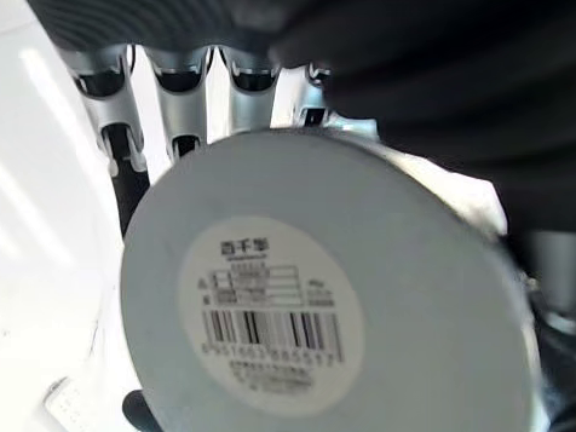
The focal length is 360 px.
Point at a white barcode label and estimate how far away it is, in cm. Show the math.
Location: (270, 307)
Endpoints: (218, 224), (325, 408)
Apparent size = √((325 − 218)² + (408 − 224)²) = 213 px
Physical size ≈ 5.5 cm
Depth = focal length × physical size ÷ apparent size = 360 × 5.5 ÷ 213 = 9.3 cm
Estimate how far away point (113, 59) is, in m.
0.097
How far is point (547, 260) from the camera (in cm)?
7.1
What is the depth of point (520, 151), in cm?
5.9
